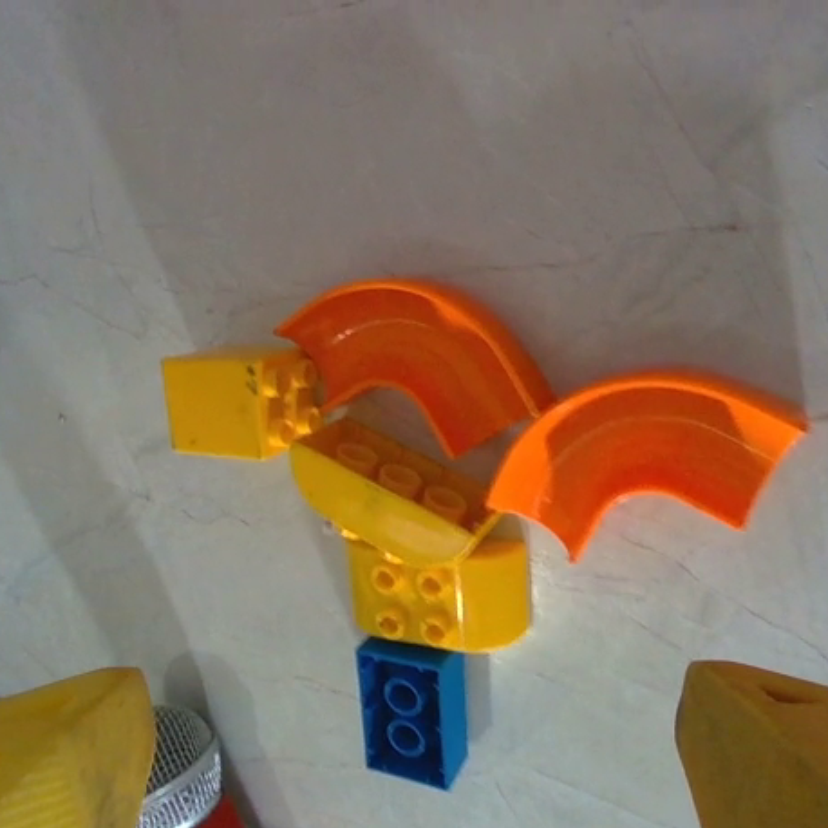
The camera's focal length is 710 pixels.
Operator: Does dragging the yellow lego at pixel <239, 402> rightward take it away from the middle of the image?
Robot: no
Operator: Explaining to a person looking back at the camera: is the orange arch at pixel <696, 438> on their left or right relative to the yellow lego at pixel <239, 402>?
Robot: left
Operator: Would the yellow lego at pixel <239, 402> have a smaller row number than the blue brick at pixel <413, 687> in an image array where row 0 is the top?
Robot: yes
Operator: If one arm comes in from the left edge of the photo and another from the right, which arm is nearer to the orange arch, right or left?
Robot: right
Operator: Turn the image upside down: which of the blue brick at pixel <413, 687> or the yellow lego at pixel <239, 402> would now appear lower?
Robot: the yellow lego
